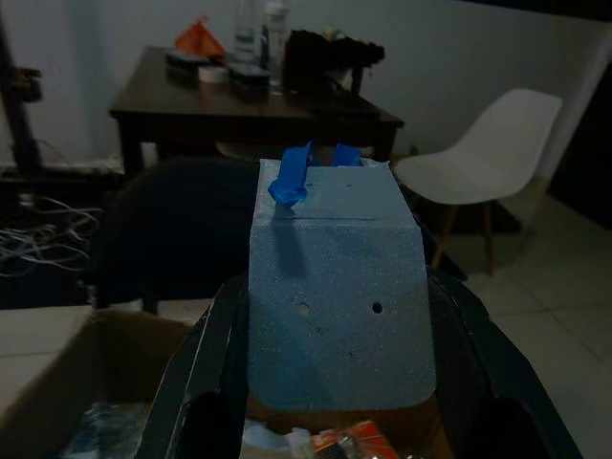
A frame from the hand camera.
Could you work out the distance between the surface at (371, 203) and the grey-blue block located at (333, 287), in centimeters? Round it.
3 centimeters
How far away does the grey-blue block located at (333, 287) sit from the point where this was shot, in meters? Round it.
0.09 meters
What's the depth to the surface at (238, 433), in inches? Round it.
3 inches
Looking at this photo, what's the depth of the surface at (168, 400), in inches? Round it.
3 inches
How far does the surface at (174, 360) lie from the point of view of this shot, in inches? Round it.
3 inches
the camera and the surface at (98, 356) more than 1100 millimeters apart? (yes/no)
no
